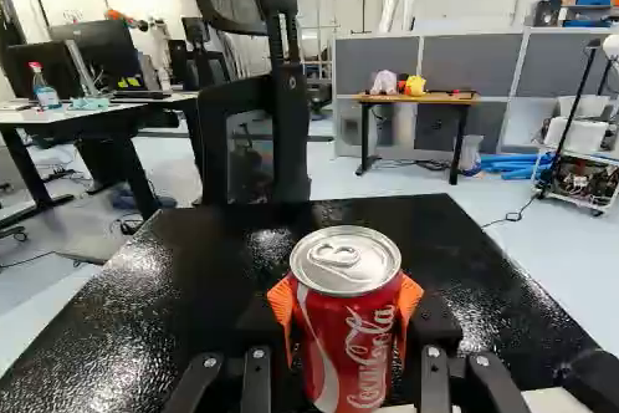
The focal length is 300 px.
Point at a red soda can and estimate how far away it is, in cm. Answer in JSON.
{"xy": [344, 278], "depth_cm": 13.5}
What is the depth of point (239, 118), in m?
0.597
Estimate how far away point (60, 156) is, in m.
3.529
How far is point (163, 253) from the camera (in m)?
0.374
